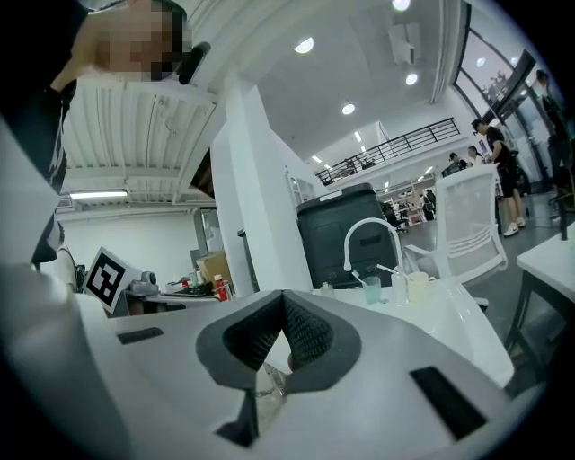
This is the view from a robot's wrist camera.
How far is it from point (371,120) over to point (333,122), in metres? It's about 1.70 m.
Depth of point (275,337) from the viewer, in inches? The depth is 4 in.
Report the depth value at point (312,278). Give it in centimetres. Roughly 85 cm from the viewpoint.
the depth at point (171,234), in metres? Point (171,234) sits about 3.02 m away.
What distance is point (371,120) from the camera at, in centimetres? 414 cm.
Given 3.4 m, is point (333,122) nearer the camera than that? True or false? False.
